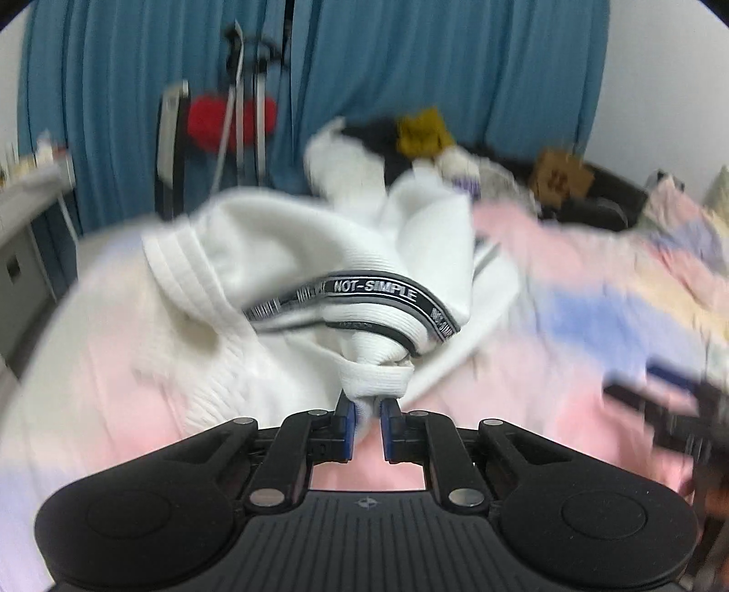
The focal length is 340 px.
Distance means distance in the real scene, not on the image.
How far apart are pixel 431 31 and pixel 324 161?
92.6cm

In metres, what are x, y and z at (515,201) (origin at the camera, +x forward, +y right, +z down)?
(1.269, 0.622, -0.488)

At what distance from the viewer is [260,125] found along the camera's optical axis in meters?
1.113

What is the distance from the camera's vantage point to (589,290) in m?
0.572

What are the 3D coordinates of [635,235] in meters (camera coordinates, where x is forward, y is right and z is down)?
(0.982, 1.038, -0.321)

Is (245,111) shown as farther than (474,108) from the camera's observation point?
No

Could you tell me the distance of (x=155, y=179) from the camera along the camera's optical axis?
1.116 m

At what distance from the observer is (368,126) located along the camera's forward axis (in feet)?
4.242

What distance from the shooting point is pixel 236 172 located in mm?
1339

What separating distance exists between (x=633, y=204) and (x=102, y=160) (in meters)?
2.643

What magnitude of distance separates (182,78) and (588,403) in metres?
1.697

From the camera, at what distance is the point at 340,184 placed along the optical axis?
1.092 meters

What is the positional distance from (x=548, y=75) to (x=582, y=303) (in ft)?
5.805

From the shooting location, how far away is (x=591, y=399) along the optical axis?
0.366 metres

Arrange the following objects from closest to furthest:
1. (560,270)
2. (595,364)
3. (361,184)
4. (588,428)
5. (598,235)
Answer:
(588,428) < (595,364) < (560,270) < (598,235) < (361,184)

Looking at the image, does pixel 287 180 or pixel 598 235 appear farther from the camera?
pixel 287 180

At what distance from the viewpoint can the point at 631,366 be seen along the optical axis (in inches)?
17.15
